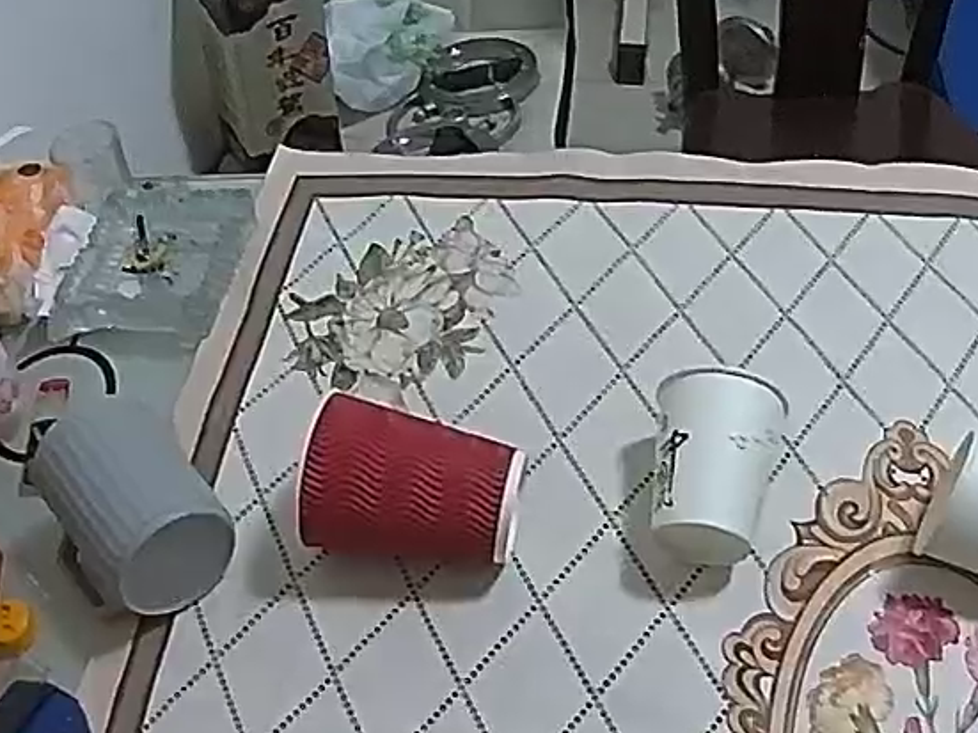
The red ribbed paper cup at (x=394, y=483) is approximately 7.4cm in width.
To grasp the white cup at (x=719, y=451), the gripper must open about 6.1cm.
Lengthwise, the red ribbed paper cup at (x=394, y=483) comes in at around 11.0cm.
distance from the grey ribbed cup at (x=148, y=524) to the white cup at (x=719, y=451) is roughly 29.7cm
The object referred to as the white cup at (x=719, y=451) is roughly 10.3cm long.
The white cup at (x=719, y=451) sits 55.8cm from the camera.
